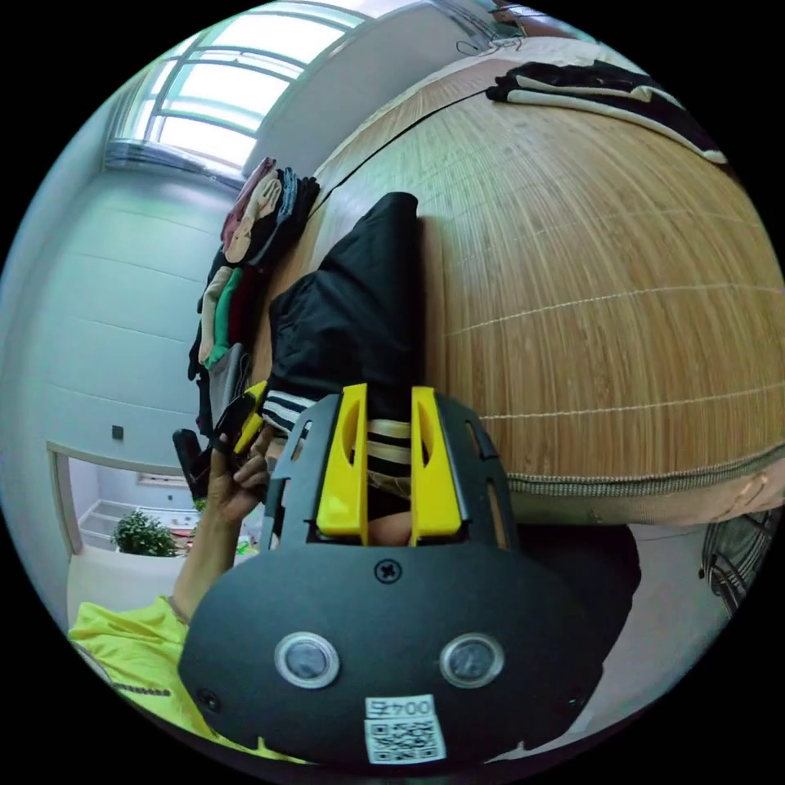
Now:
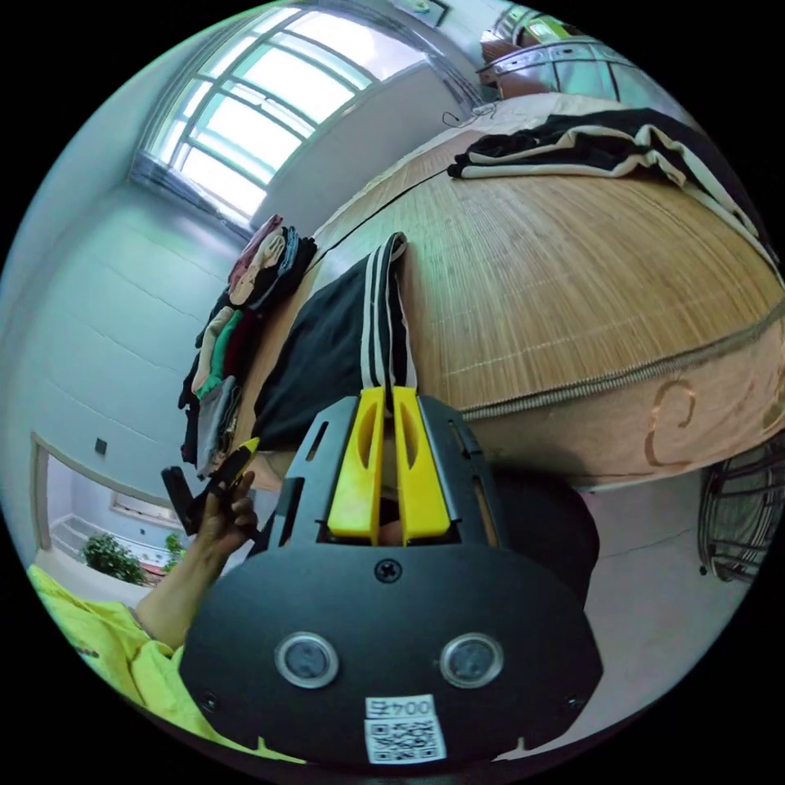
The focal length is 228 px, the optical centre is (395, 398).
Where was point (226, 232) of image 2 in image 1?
[218, 187]
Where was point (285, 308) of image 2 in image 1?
[289, 260]
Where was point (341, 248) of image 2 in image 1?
[349, 184]
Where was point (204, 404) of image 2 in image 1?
[214, 375]
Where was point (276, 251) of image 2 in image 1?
[272, 197]
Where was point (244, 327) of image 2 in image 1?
[245, 285]
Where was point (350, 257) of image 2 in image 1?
[362, 195]
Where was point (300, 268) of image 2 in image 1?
[302, 212]
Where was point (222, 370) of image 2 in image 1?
[226, 337]
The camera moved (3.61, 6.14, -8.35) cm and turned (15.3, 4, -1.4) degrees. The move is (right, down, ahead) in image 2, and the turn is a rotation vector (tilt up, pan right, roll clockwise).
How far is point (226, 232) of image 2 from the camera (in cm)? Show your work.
Match in image 1: (218, 187)
Lens distortion: too large to triangulate
Estimated depth ≈ 174.9 cm
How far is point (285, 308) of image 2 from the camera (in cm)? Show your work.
Match in image 1: (289, 260)
Lens distortion: too large to triangulate
Estimated depth ≈ 81.5 cm
